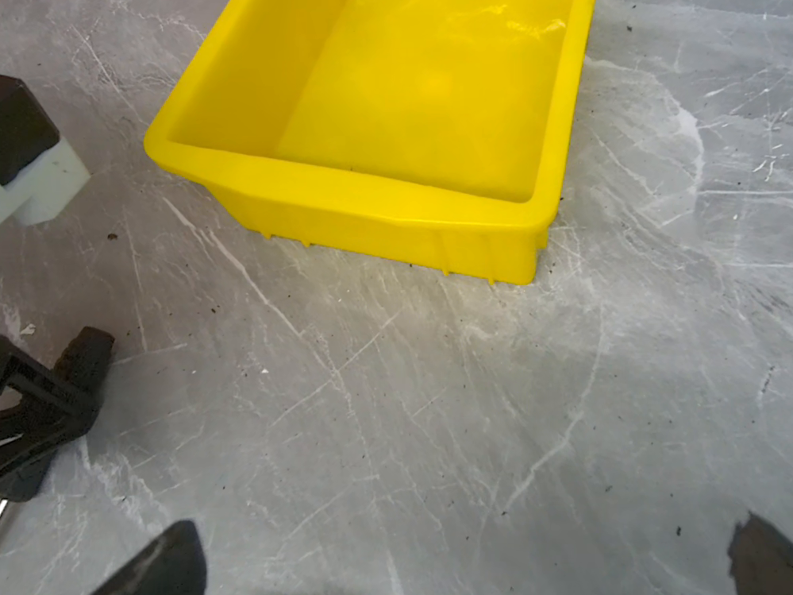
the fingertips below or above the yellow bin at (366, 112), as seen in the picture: Below.
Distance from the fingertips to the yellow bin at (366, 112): 26.2 cm.
